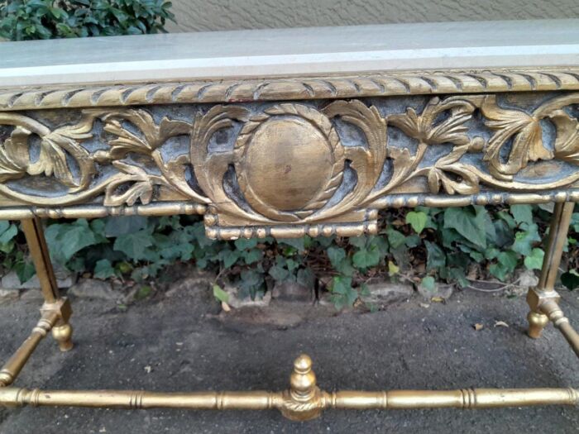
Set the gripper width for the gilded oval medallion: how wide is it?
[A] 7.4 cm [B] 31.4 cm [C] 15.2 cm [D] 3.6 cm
C
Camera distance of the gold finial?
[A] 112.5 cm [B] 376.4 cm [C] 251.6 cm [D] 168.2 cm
A
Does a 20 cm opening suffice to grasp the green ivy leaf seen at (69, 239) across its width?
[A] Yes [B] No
A
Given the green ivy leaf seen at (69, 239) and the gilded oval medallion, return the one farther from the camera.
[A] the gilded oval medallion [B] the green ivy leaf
B
